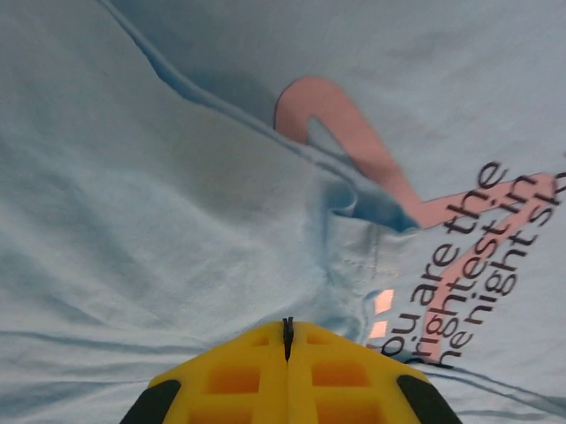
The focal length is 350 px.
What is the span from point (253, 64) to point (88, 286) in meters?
0.095

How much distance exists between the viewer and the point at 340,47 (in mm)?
113

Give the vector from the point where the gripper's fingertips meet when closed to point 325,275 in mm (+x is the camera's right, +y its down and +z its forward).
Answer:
(16, -8, 53)

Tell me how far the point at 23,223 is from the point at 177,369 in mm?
79

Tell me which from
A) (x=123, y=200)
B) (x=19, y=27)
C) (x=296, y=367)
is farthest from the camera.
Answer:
(x=123, y=200)

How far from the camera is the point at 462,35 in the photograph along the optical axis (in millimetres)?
122

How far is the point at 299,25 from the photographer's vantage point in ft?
0.352

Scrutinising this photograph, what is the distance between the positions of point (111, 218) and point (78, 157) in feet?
0.072

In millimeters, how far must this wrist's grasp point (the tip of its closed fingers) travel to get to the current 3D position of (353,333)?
81

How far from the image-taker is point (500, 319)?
0.189 metres

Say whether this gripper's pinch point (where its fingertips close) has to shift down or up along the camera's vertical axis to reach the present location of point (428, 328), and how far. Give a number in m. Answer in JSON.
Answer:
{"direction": "down", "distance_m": 0.025}

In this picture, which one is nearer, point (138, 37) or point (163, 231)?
point (138, 37)

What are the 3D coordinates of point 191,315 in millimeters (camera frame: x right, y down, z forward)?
(-37, 42, 138)

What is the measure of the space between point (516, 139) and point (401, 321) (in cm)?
9.7

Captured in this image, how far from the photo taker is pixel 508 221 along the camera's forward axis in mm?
162

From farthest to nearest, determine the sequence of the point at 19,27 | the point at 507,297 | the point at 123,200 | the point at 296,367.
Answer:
the point at 507,297, the point at 123,200, the point at 19,27, the point at 296,367

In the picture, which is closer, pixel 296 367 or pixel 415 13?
pixel 296 367

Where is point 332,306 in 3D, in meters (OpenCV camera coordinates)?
(0.022, 0.043, 0.155)

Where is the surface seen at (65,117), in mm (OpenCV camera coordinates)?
(-64, -28, 101)

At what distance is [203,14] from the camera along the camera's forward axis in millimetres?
100

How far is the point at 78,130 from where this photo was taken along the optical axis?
0.103 metres

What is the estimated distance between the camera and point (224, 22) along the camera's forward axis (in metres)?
0.102

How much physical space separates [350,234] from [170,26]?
0.088 m

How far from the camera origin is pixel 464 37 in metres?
0.122

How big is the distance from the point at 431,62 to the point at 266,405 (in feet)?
0.397

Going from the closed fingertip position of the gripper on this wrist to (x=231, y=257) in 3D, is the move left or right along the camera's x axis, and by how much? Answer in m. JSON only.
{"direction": "left", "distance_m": 0.021}

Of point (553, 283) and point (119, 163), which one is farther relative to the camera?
point (553, 283)
